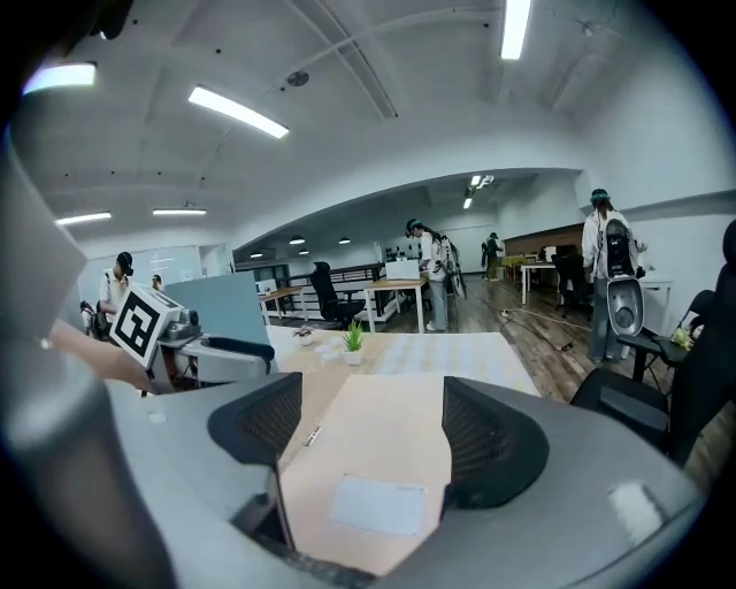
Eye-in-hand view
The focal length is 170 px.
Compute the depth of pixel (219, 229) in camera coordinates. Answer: 155 in
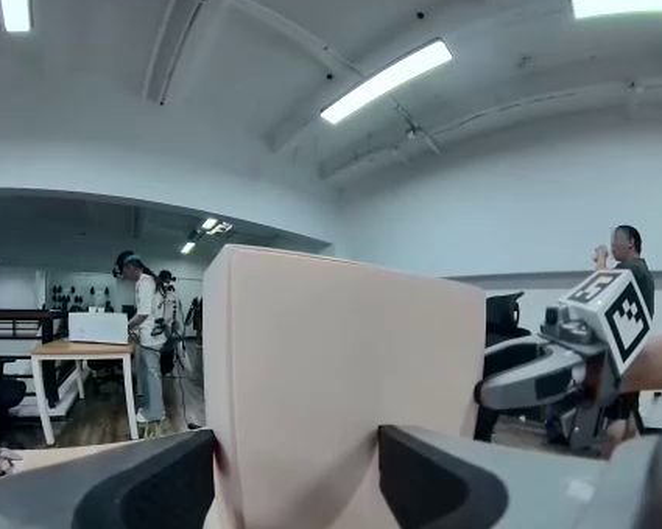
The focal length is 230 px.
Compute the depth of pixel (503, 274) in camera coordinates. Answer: 87 in
